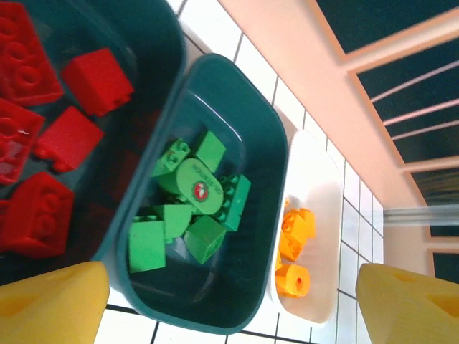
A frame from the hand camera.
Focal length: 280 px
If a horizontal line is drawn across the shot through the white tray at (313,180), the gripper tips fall below it.
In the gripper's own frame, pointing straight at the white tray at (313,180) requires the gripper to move down.
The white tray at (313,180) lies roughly 41.1 centimeters from the fingertips.
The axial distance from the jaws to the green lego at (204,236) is 15.6 centimeters.
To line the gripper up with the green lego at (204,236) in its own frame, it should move 2.6 centimeters to the left and 10.9 centimeters down.
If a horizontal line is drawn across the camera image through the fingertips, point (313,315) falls below it.
